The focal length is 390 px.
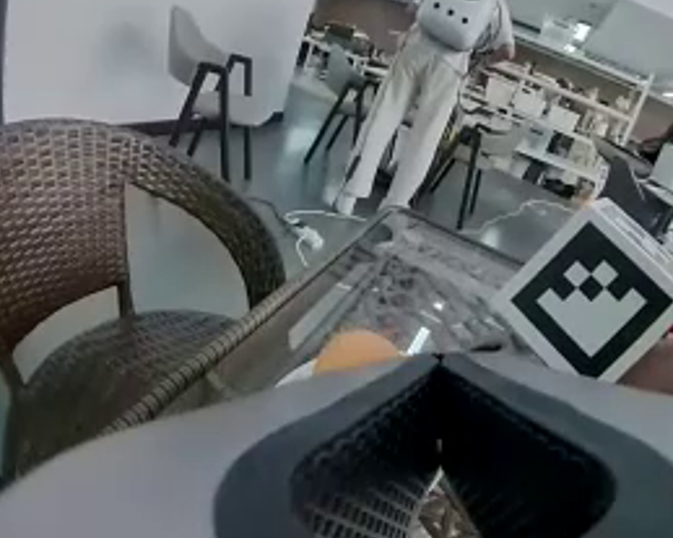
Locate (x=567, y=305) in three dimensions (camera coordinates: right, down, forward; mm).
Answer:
(102, 21, 160)

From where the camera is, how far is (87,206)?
1.827 ft

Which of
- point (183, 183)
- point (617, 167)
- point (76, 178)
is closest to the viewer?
point (76, 178)

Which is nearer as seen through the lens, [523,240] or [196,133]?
[196,133]

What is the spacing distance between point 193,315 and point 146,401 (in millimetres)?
475

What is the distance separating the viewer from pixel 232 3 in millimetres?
2029

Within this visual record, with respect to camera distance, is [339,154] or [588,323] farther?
[339,154]

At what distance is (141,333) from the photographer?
63.8 cm

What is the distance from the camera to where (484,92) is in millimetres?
3890

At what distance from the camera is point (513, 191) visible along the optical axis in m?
3.495

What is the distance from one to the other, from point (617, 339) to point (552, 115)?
4.467 metres

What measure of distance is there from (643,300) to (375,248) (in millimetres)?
401

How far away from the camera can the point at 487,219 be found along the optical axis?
265.5cm

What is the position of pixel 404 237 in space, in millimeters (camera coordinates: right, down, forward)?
(99, -45, 582)

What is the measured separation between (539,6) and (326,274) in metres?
6.068

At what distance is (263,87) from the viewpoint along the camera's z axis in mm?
2777

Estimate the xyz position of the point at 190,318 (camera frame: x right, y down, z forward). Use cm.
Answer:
(-25.1, 9.0, 70.4)

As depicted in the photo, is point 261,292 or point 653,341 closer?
point 653,341

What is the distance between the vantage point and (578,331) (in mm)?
158

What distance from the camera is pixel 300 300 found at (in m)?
0.396

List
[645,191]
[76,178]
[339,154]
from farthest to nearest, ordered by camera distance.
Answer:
1. [339,154]
2. [645,191]
3. [76,178]

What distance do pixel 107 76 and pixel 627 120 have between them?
460.8cm

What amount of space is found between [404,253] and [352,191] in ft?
4.894
